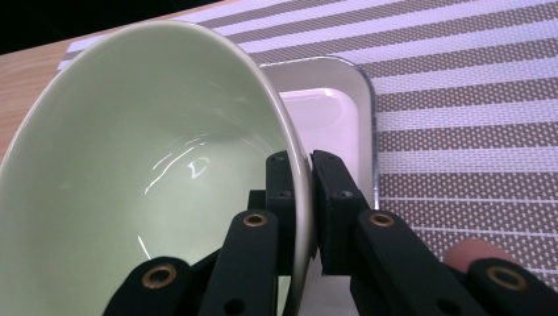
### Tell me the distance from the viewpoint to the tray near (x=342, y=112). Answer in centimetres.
15.2 centimetres

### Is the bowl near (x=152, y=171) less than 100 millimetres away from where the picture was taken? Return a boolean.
false

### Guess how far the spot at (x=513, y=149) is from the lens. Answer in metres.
0.121 metres

